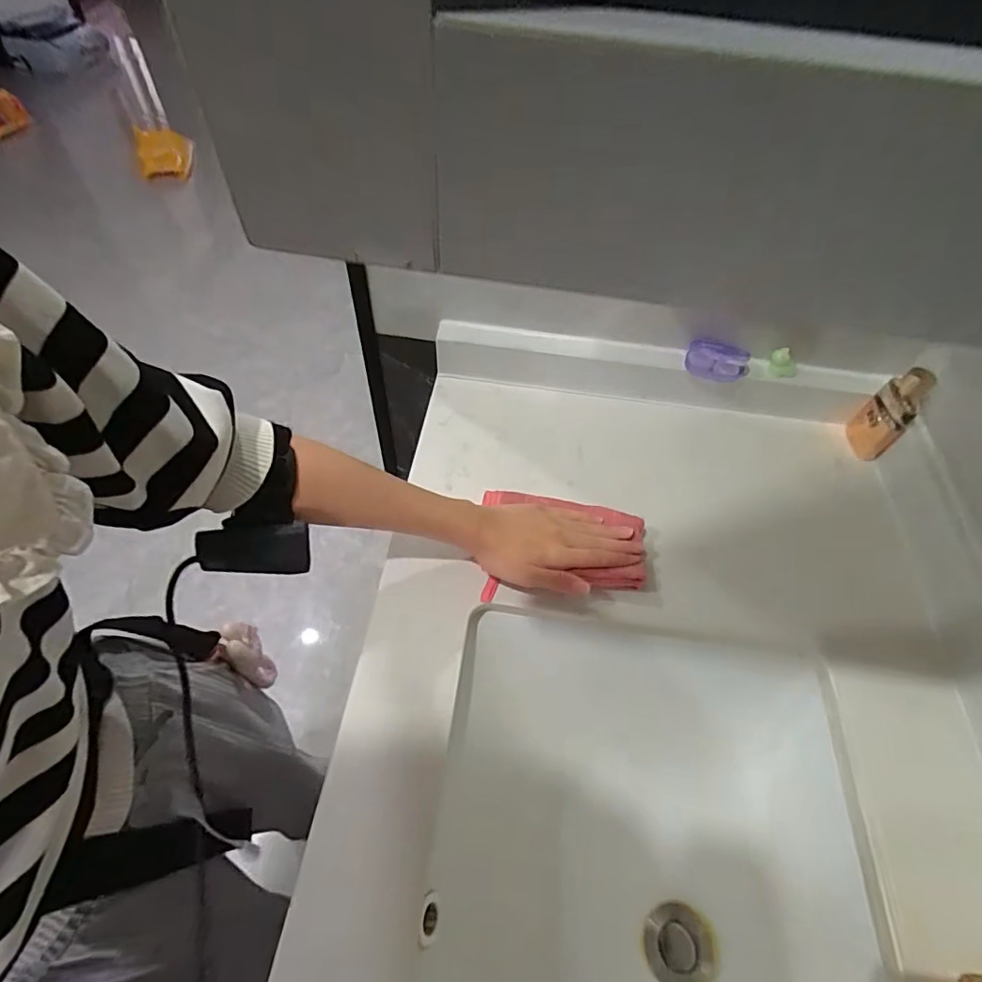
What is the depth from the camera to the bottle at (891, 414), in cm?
55.1
